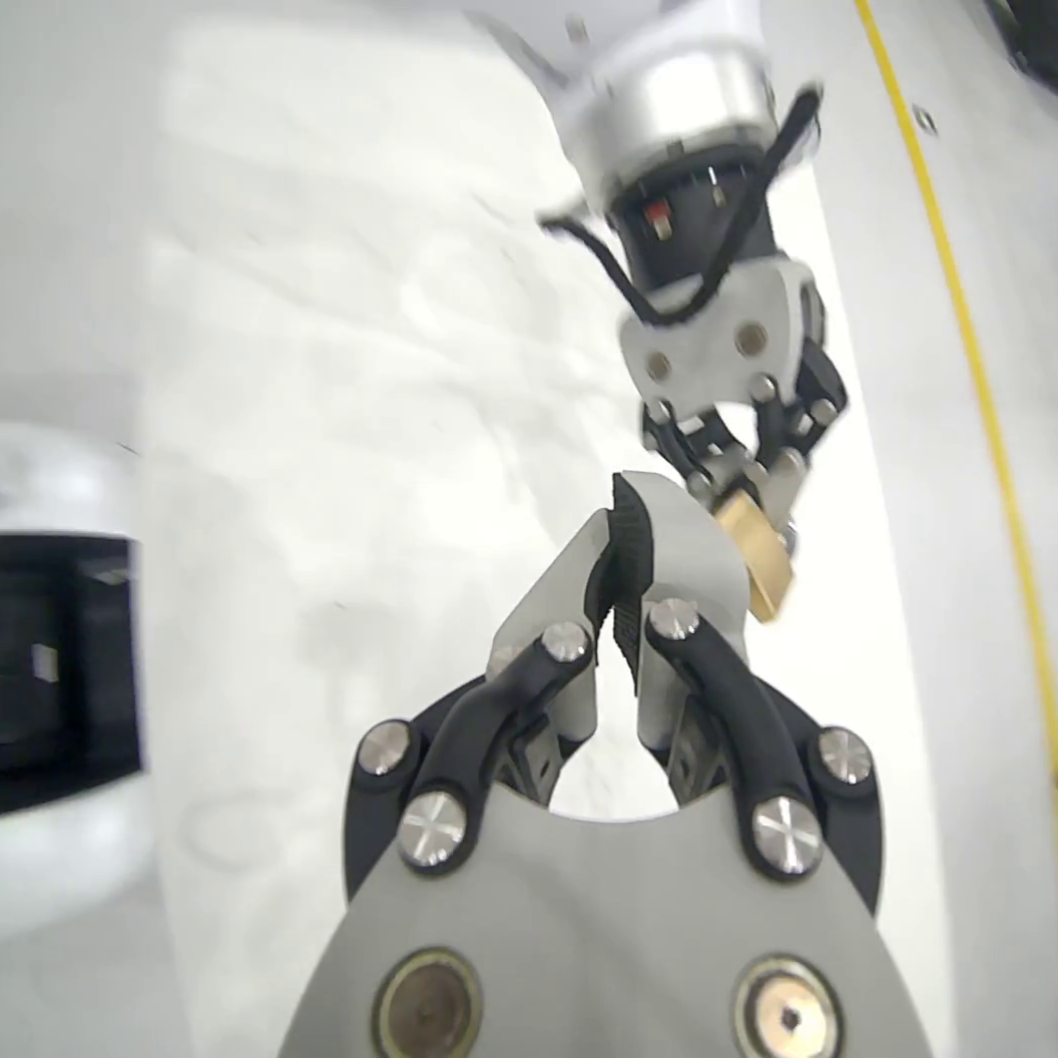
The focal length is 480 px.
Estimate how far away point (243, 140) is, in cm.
33.5
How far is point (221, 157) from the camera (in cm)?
32.8
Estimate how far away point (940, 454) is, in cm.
163.5
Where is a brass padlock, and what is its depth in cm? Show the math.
Pixel: (763, 552)
Edges: (735, 493), (779, 607)
Apparent size = sqrt((779 - 735)**2 + (607 - 493)**2) = 122 px
True size ~ 4.8 cm
Depth = focal length * true size / apparent size = 480 * 4.8 / 122 = 18.9 cm
